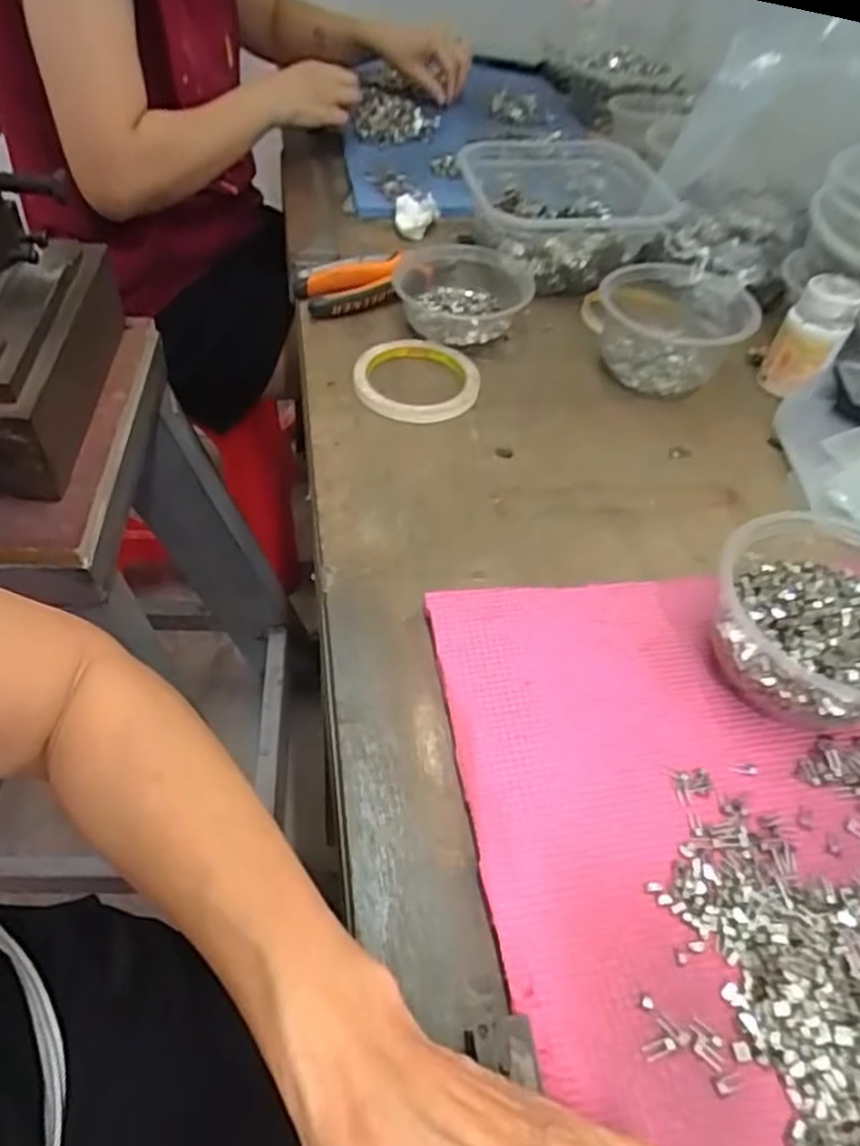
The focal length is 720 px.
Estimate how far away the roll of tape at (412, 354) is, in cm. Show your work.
Edges: (353, 381), (480, 381)
True size: about 10.1 cm
Apparent size = 480 - 353 = 127 px
Depth = focal length * true size / apparent size = 720 * 10.1 / 127 = 57.3 cm
